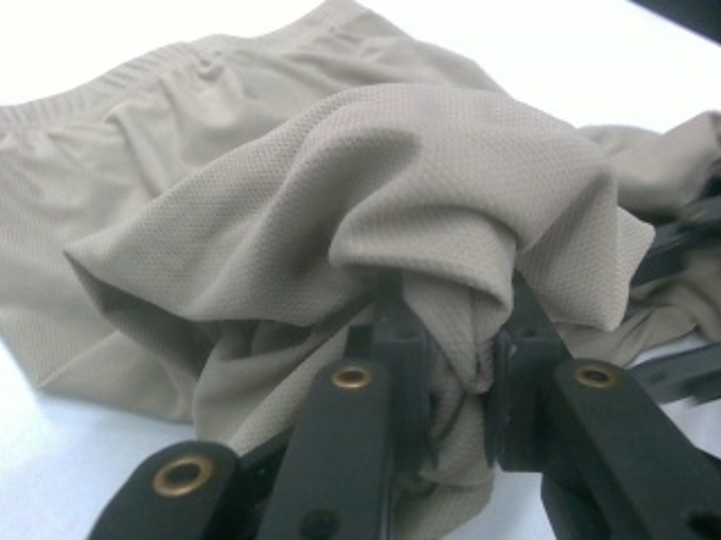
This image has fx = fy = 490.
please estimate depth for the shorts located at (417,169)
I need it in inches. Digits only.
3.3
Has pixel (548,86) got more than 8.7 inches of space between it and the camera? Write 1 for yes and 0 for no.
1
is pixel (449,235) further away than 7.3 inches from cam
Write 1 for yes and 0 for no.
0
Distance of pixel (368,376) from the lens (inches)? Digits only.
2.8
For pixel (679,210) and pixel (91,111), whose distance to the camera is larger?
pixel (91,111)
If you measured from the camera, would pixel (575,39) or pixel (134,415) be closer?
pixel (134,415)
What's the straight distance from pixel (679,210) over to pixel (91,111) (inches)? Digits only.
10.9
